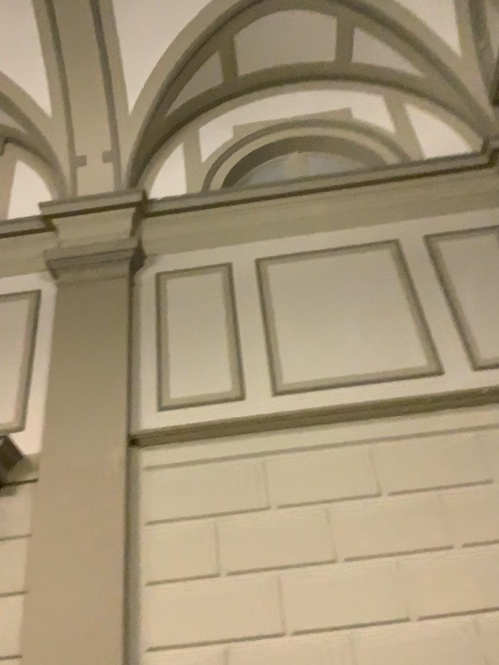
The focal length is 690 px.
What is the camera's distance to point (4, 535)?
4.19m

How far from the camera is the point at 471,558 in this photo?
385 centimetres

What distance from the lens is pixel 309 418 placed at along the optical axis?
4.44 metres

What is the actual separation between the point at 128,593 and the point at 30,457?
1.05m

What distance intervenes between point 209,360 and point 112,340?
0.70 metres

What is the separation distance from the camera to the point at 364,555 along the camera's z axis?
3926mm

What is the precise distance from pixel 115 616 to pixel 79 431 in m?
1.17

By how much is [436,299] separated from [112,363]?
2.30m

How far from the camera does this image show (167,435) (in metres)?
4.48

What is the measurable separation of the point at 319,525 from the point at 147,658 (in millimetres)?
1162

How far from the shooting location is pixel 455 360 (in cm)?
458

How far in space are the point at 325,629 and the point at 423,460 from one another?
112 cm

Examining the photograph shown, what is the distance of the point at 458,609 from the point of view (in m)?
3.71

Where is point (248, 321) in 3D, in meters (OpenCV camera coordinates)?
(-0.01, -0.08, 4.98)

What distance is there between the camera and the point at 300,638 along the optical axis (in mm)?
3703

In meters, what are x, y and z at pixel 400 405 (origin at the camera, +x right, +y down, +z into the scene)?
(0.95, 0.46, 4.44)

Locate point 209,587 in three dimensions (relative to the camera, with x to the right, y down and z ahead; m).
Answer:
(-0.22, 1.41, 3.90)

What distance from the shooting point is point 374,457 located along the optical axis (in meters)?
4.25
